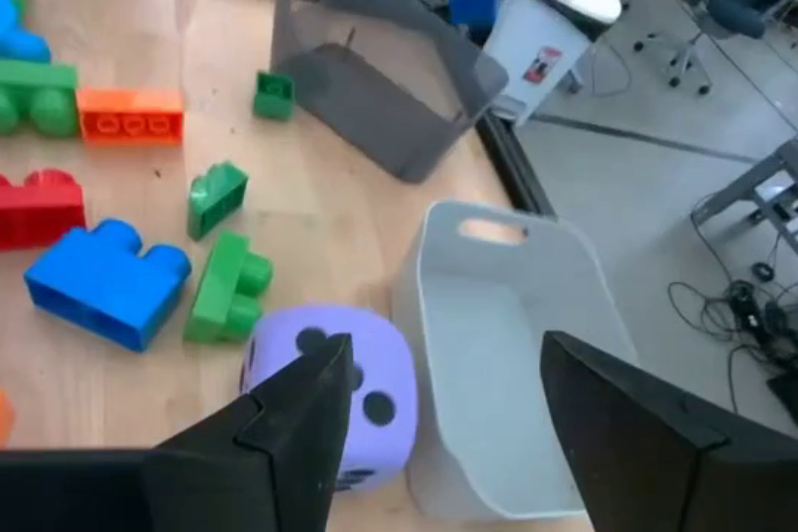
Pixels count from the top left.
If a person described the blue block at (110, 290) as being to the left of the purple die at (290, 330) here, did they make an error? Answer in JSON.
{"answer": "no"}
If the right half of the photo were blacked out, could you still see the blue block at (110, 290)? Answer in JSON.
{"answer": "yes"}
